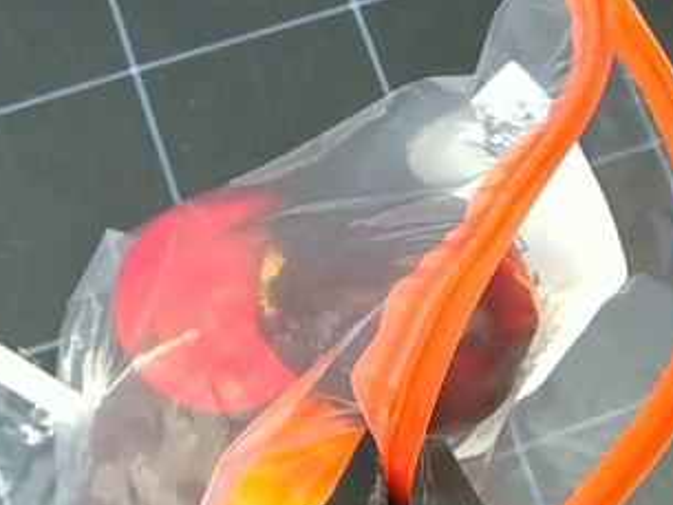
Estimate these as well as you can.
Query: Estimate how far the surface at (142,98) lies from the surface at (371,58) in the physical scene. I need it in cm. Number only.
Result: 10.4
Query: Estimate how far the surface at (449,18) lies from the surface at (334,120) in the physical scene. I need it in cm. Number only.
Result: 7.3
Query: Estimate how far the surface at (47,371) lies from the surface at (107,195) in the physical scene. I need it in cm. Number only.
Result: 8.0
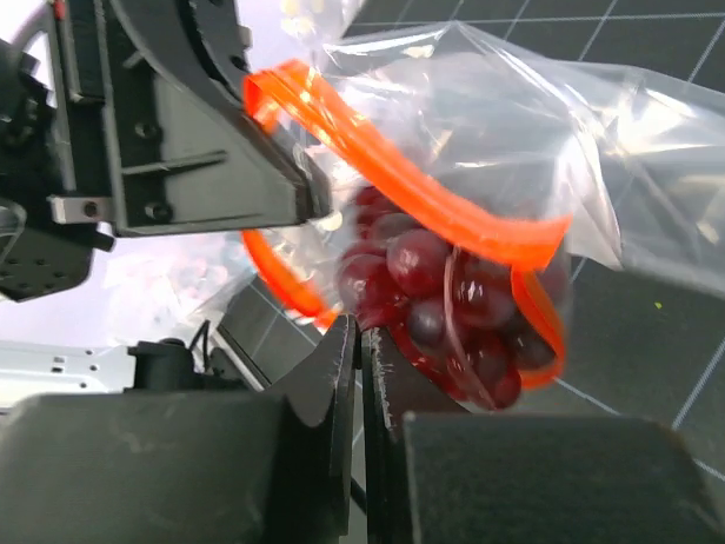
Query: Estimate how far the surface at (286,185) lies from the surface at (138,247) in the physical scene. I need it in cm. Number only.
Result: 69.3
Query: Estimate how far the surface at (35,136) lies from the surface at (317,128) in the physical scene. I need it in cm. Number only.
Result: 16.9
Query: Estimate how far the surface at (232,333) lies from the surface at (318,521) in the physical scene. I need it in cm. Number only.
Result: 61.4
